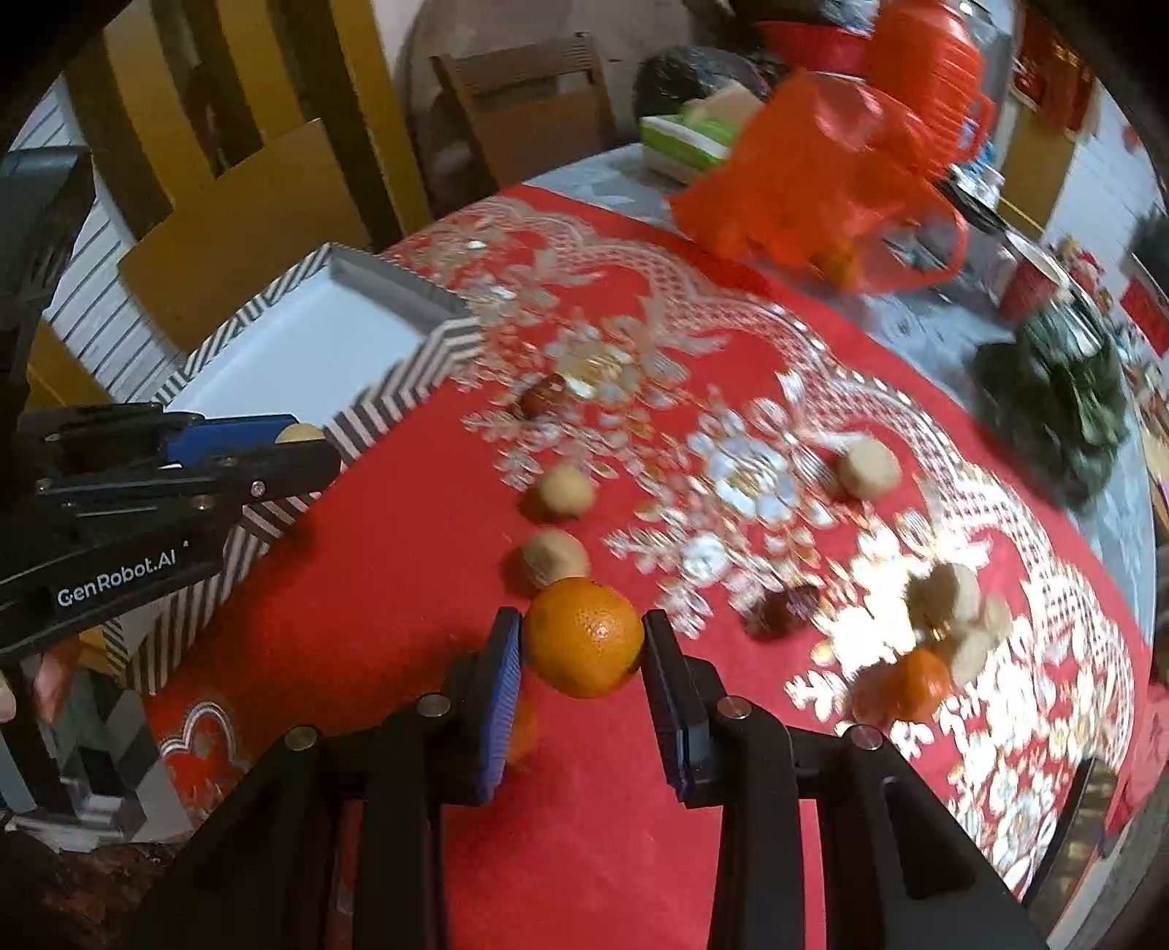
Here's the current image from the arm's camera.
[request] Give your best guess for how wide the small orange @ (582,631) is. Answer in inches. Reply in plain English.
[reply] From the image, the width of the small orange @ (582,631) is estimated at 1.2 in.
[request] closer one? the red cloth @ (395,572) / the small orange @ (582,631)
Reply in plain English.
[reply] For the red cloth @ (395,572) versus the small orange @ (582,631), closer to the camera is the small orange.
